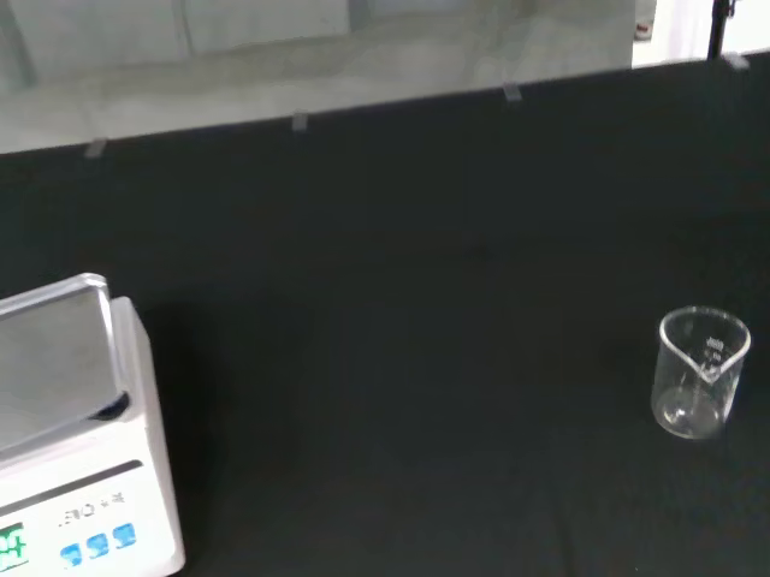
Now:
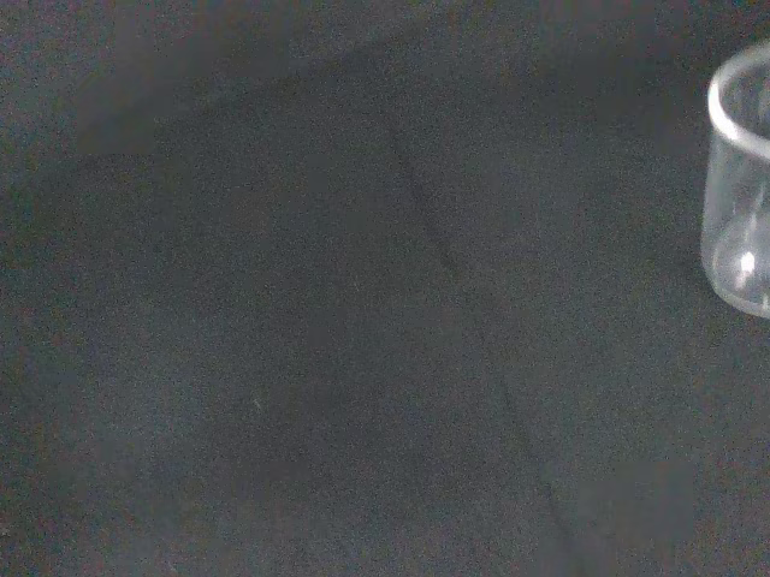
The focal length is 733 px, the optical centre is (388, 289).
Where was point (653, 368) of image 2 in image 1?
[621, 444]
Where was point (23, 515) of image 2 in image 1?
[276, 444]
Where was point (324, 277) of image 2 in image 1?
[453, 362]
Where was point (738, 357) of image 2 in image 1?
[663, 448]
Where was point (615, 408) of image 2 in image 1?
[598, 457]
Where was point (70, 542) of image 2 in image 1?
[303, 461]
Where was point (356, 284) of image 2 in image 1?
[471, 370]
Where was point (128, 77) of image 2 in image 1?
[343, 220]
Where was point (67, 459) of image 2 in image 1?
[302, 422]
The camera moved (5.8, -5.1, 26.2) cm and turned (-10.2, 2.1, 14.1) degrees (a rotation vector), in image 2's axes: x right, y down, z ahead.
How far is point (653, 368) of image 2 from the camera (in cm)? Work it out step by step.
In image 1: (621, 444)
Lens distortion: small
With the camera's turn undone = (621, 444) rotated by (10.2, -2.1, -14.1) degrees = (603, 255)
Disparity in y = 255 − 368 = -113 px
Pixels from centre = 255 − 289 = -34 px
Depth = (focal length × move down − pixels from centre × move ahead) / disparity = (733 × (-5.1) − (-34) × 26.2) / (-113) = (-3738.3 − (-890.8)) / (-113) = -2847.5 / (-113) = 25.2 cm
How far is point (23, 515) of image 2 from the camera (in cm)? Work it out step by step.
In image 1: (276, 444)
Lens distortion: small
With the camera's turn undone = (276, 444) rotated by (10.2, -2.1, -14.1) degrees = (276, 338)
Disparity in x = 276 − 23 = 253 px
Pixels from centre = 276 − 388 = -112 px
Depth = (focal length × move right − pixels from centre × move ahead) / disparity = (733 × 5.8 − (-112) × 26.2) / 253 = (4251.4 − (-2934.4)) / 253 = 7185.8 / 253 = 28.4 cm
